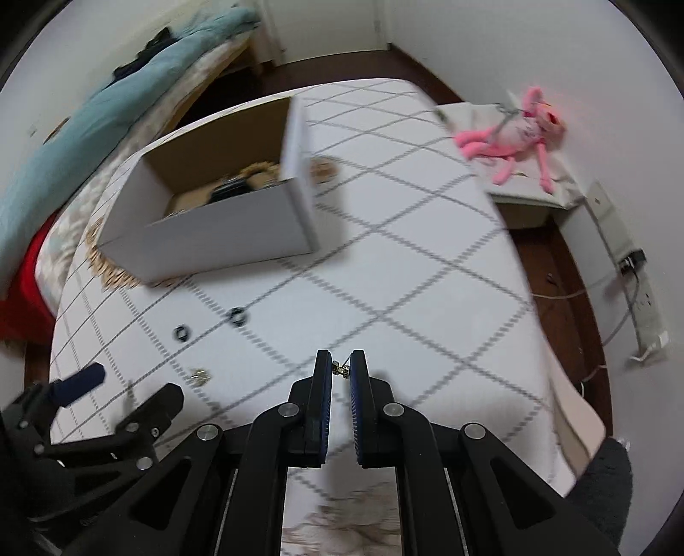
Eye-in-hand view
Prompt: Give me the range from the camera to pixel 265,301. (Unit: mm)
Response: approx. 182 mm

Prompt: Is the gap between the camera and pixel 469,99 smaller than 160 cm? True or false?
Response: true

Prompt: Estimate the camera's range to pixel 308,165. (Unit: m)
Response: approx. 0.190 m

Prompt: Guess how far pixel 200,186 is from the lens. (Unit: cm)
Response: approx. 24.7 cm

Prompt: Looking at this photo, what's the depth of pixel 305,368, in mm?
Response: approx. 159 mm

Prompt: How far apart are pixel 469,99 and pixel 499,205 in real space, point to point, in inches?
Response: approx. 28.3 in

